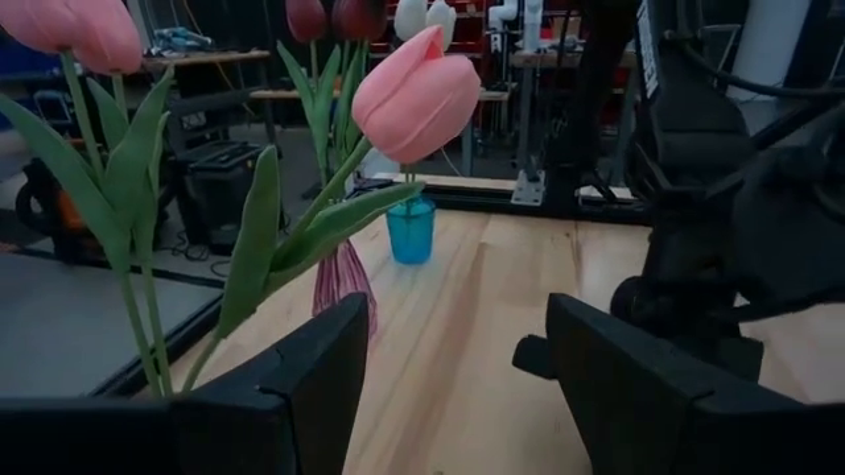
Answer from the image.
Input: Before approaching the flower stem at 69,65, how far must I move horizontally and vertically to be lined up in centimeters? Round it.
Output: 19 cm left; 7 cm up.
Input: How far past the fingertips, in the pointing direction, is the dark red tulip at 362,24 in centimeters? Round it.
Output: Roughly 26 cm.
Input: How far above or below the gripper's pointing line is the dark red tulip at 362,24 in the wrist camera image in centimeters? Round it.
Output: 10 cm up.
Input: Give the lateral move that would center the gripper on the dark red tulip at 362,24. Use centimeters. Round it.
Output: 6 cm left.
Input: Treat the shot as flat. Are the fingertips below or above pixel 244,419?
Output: Above.
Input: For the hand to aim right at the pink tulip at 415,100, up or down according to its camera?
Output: Up.
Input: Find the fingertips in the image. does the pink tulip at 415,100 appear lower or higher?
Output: Higher.
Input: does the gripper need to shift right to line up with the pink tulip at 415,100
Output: Nope.
